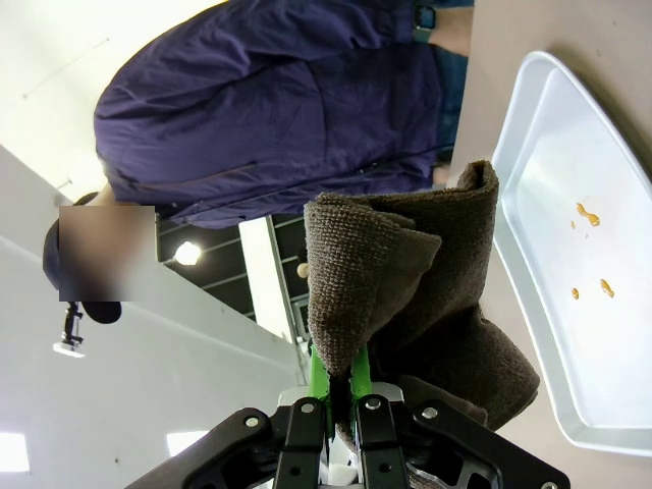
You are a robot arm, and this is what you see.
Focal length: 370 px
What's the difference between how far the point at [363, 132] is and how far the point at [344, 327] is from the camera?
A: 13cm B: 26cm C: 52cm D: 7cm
C
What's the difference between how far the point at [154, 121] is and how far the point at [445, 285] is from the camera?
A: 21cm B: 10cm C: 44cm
C
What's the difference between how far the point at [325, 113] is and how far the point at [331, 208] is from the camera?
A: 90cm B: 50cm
B
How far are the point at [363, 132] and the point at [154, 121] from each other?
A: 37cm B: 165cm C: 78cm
A
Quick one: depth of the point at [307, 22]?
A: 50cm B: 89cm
A
